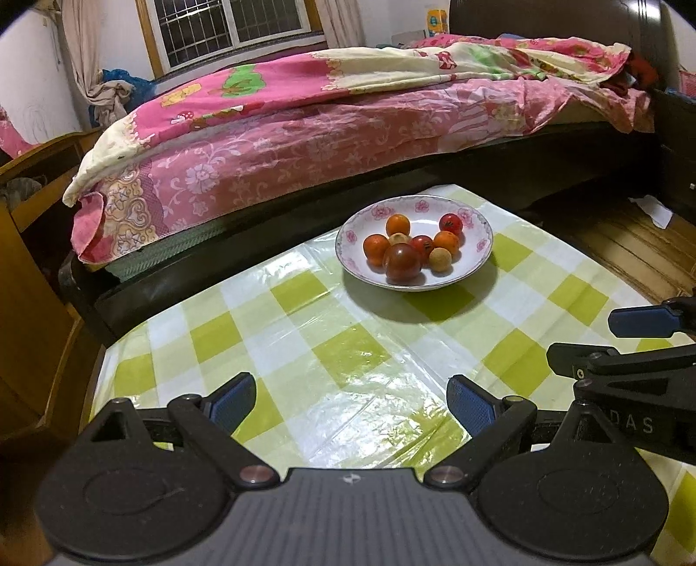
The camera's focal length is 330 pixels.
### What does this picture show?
A robot gripper is in front of a table with a checked cloth and a bowl of round, fruit-like items, with a bed behind it in a bedroom.

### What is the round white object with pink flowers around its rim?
It is a shallow bowl.

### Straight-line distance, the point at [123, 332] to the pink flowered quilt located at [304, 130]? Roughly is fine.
Straight line: 15 inches.

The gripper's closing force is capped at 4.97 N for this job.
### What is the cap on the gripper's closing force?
4.97 N

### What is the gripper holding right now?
The gripper isn't holding anything.

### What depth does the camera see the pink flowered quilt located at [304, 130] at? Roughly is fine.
15 inches or so.

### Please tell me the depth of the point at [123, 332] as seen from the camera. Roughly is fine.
15 inches from the camera.

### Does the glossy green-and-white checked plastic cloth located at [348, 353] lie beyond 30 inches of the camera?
no

